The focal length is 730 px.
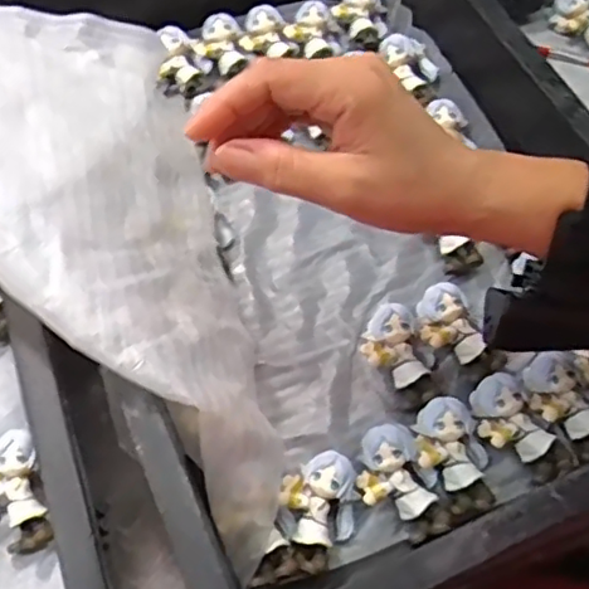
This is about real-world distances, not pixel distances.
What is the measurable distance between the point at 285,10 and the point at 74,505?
16.00 inches

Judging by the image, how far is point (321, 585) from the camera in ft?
1.273

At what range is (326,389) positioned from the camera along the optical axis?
1.418ft

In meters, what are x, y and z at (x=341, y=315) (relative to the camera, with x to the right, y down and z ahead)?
(0.030, 0.013, 0.460)

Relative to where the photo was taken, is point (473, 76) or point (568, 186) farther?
point (473, 76)

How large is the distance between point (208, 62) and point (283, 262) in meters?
0.169

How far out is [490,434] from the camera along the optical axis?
1.344 ft

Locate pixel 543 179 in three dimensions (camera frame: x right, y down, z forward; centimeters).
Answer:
(11.4, -5.3, 33.4)

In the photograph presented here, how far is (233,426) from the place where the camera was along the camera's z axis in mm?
365

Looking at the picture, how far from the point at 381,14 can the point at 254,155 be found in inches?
11.81

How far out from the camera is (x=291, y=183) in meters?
0.313

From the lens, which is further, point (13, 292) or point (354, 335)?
point (354, 335)

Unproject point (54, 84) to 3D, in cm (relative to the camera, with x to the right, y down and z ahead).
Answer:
(-13.6, -11.9, 41.2)

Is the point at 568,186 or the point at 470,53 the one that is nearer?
the point at 568,186

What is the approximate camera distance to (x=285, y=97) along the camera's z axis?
1.000 feet

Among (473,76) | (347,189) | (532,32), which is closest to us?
(347,189)

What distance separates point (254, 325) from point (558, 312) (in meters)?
0.182

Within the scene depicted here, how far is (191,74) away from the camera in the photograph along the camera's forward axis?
52.7cm

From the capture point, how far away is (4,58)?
1.288 feet

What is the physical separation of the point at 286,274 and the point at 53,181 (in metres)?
0.167

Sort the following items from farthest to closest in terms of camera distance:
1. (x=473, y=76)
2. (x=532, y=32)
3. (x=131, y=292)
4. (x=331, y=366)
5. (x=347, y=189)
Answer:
1. (x=532, y=32)
2. (x=473, y=76)
3. (x=331, y=366)
4. (x=131, y=292)
5. (x=347, y=189)

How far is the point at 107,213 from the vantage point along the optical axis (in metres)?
0.386

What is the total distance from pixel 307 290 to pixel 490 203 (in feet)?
0.562
